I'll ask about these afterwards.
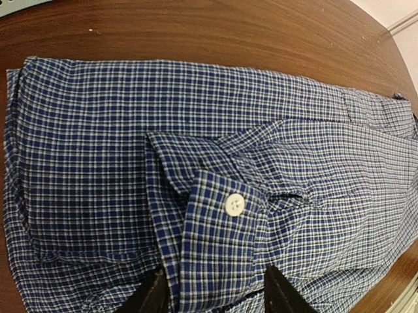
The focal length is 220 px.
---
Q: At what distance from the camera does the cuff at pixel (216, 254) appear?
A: 9.9 centimetres.
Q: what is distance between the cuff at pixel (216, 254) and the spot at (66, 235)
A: 9.5 centimetres.
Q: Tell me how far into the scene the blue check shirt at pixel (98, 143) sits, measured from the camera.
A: 13.2 centimetres.
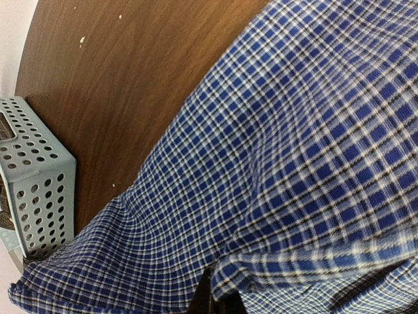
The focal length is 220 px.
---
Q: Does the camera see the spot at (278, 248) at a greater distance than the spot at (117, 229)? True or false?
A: False.
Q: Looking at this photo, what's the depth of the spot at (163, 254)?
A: 14.7 centimetres.
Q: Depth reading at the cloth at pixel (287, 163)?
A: 9.0 centimetres.
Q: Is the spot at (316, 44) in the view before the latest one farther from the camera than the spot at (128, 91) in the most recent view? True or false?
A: True.
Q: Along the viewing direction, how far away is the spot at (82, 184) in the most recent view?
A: 20.6 centimetres.
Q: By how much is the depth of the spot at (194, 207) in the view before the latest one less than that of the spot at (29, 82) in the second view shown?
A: 12.3 centimetres.
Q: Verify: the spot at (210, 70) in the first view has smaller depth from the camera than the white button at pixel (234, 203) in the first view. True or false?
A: False.
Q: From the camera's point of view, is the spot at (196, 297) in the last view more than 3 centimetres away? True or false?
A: True.
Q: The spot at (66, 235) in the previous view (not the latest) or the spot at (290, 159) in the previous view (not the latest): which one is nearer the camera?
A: The spot at (66, 235) in the previous view (not the latest).
